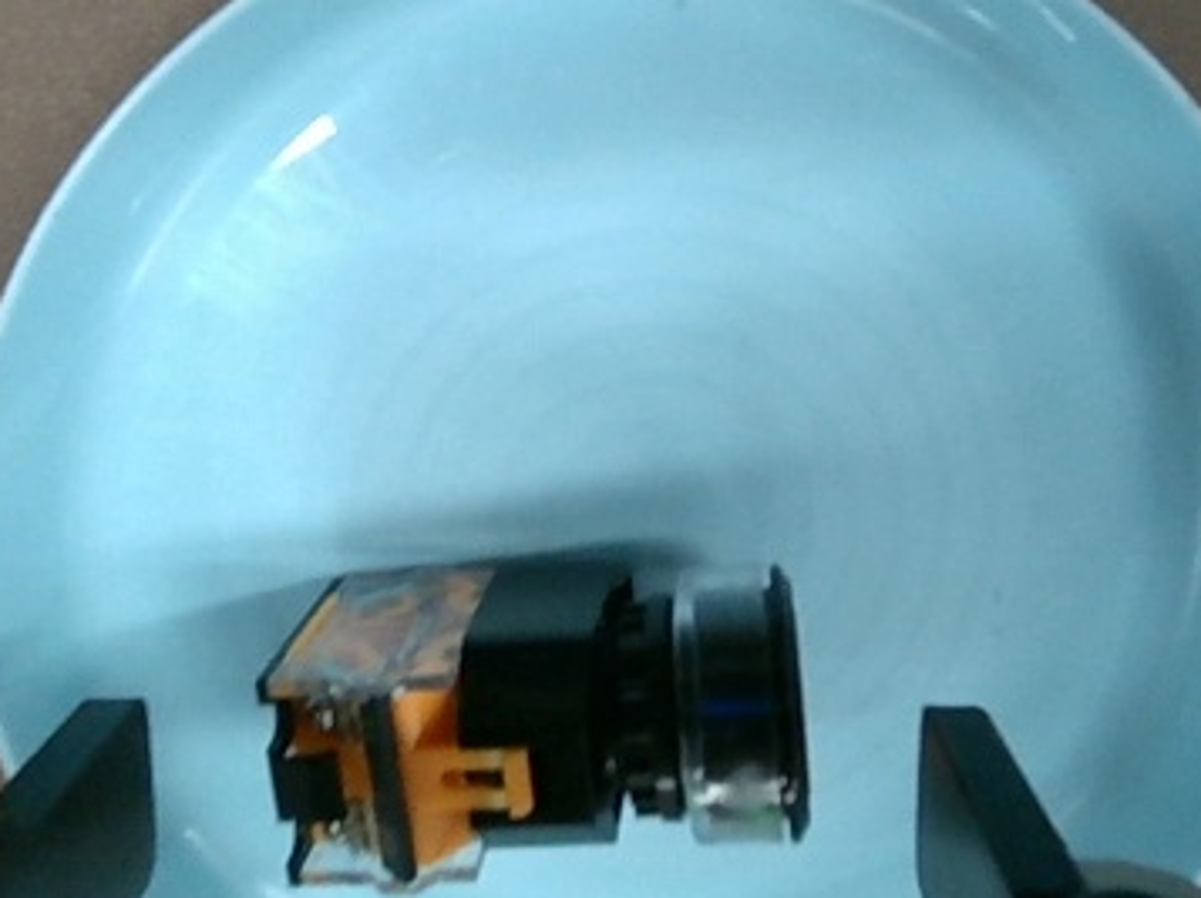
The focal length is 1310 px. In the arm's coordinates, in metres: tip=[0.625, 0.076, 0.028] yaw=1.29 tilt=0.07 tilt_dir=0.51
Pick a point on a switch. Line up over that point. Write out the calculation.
Switch: pixel (529, 812)
Going straight down, the gripper lands at: (534, 776)
Offset right in the image ≈ -0.001 m
Offset up in the image ≈ -0.001 m
Image right, in the arm's axes = (cos(yaw), sin(yaw)) = (cos(1.29), sin(1.29)) = (0.277, 0.961)
Image up, in the arm's axes = (-sin(yaw), cos(yaw)) = (-0.961, 0.277)
Move = offset right · image right + offset up · image up = -0.001 · (0.277, 0.961) + (-0.001) · (-0.961, 0.277) = (0.001, -0.001) m
New position = tip + move = (0.625, 0.076) + (0.001, -0.001) = (0.626, 0.075) m
Distance to move = √(0.001² + (-0.001)²) = 0.001 m
Lined up before the move (within 0.02 m)? 0.001 < 0.02, so yes
